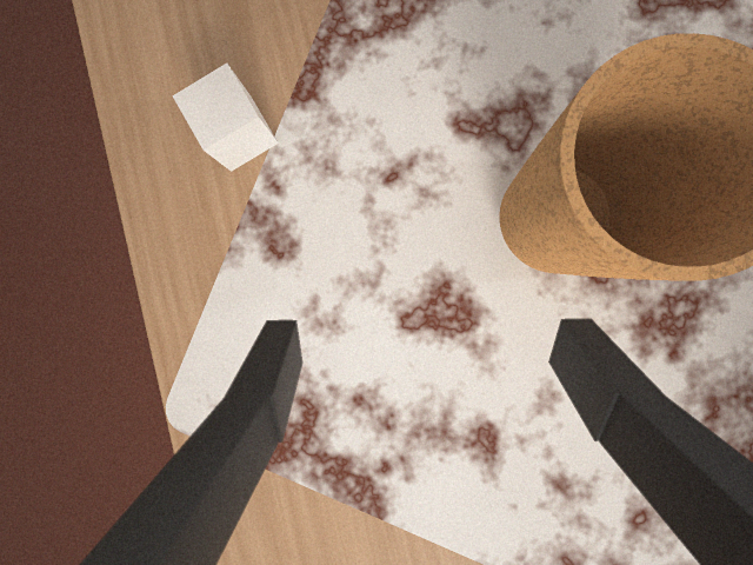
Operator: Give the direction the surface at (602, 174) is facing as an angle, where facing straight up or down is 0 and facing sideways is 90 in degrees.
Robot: 85
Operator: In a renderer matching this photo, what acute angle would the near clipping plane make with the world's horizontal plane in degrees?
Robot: 3
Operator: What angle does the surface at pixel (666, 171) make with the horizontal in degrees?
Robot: 85
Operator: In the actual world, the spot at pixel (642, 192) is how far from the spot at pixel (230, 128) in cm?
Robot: 23.6
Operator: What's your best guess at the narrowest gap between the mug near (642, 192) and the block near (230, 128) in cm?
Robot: 14.9
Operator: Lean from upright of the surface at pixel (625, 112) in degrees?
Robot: 4
